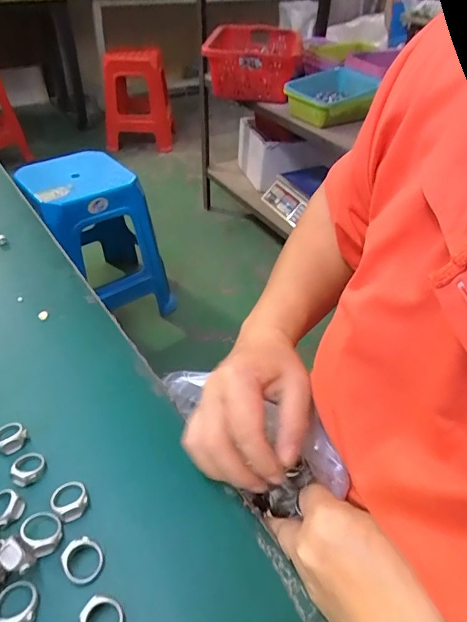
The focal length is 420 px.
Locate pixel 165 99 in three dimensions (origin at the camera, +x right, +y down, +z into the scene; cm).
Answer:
(-33.4, -103.6, 207.1)

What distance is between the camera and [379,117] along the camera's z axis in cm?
25.6

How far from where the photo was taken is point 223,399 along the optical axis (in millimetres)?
285

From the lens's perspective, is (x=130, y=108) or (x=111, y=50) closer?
(x=111, y=50)

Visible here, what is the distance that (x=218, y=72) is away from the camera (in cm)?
119.6

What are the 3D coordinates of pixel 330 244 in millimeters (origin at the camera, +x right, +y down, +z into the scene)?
(90, -62, 389)

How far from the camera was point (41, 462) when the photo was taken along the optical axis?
0.312 m

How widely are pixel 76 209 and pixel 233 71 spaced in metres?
0.596

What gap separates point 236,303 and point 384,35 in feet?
4.715

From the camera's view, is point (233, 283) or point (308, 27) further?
point (308, 27)

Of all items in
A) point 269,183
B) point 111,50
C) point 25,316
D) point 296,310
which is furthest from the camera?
point 111,50

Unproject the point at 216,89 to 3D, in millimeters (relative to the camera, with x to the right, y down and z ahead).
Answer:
(-48, -647, 1231)

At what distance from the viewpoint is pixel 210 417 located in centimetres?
29.0

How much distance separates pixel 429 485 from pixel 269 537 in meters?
0.128

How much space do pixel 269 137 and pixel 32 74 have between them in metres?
1.596

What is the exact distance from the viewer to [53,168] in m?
1.206

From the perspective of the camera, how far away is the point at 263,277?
177.9 cm

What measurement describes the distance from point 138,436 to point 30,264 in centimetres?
28.5

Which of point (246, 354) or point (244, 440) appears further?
point (246, 354)

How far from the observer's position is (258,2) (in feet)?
6.462

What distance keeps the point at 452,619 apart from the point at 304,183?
1528 mm

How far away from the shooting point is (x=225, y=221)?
186.4 centimetres

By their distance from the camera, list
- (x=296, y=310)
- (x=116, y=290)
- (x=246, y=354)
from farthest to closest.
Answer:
(x=116, y=290), (x=296, y=310), (x=246, y=354)
